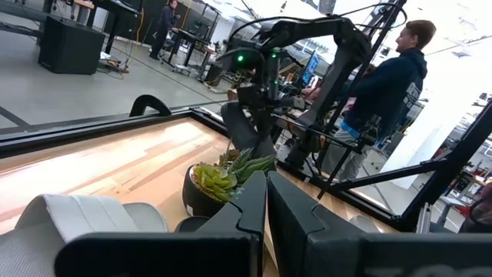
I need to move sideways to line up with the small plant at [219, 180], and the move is 5.1 cm left.
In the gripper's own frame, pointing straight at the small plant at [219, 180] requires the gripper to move down.
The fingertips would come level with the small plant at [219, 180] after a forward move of 22.0 cm.
